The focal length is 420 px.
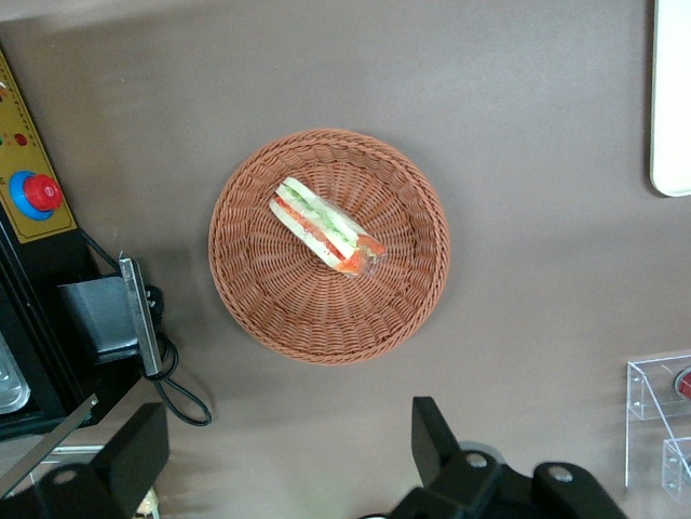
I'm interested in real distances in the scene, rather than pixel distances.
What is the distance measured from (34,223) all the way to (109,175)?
0.106 metres

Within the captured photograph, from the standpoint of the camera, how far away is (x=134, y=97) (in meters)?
0.521

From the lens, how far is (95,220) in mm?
565

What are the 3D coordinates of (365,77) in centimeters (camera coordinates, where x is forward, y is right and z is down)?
(50.6, 2.1, -22.7)

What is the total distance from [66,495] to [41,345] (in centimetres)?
46.5

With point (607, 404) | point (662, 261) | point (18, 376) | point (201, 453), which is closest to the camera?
point (18, 376)

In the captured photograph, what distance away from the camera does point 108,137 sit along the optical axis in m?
0.535

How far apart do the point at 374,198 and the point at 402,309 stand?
149mm

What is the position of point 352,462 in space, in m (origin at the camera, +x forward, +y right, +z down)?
(0.662, 0.006, 0.312)

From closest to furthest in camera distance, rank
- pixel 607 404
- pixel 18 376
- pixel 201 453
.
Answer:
pixel 18 376
pixel 607 404
pixel 201 453

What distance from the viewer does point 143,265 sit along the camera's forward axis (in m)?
0.581

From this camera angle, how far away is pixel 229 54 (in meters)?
0.504

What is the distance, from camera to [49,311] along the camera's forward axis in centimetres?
48.4

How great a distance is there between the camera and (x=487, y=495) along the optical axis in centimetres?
9.4

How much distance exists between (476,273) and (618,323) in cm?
21.7

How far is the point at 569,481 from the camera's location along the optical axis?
3.71 inches

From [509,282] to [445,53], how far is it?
0.305 metres

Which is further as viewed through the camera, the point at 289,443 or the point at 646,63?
the point at 289,443

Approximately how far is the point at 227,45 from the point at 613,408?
732 millimetres

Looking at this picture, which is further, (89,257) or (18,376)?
(89,257)

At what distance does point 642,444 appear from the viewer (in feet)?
2.085

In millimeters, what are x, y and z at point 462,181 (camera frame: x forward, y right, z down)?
(536, 146, -108)

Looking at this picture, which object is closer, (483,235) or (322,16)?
(322,16)
